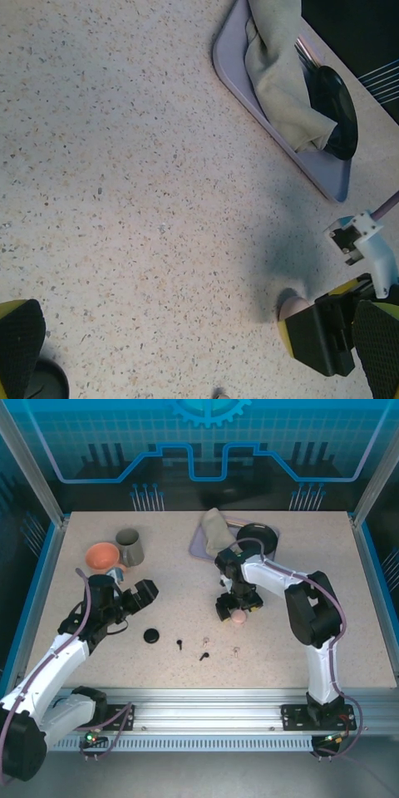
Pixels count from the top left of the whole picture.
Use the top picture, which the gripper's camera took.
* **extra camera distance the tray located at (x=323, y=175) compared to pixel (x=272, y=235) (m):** 0.101
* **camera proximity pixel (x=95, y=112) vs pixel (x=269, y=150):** pixel (x=95, y=112)
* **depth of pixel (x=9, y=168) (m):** 0.210
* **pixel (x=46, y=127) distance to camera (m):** 0.230
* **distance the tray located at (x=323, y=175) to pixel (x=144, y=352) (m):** 0.361
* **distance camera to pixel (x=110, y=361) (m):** 0.232
